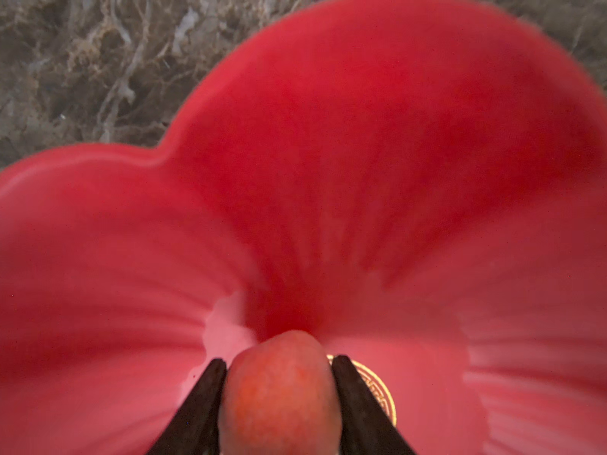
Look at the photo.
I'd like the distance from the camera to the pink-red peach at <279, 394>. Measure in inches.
2.8 inches
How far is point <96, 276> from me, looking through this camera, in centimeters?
6.9 centimeters
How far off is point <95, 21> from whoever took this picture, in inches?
3.5 inches
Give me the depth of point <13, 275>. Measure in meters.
0.058 meters
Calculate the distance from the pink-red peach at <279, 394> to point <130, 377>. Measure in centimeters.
6.9 centimeters
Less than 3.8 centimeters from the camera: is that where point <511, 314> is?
No
